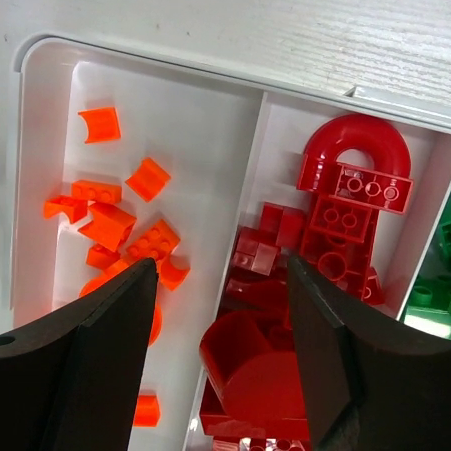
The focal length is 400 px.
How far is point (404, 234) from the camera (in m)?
0.185
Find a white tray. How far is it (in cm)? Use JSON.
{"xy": [229, 136], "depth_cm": 19.4}
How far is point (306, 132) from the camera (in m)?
0.187
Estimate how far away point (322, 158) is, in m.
0.179
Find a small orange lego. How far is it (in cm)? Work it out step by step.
Pixel: (103, 123)
Edges: (97, 109), (102, 141)
Size in the image = sqrt((102 - 97)^2 + (141 - 109)^2) = 32 px
Real size ≈ 1.6 cm
Distance from the camera = focal length * real size / size in the image = 400 * 1.6 / 32 = 20.0 cm
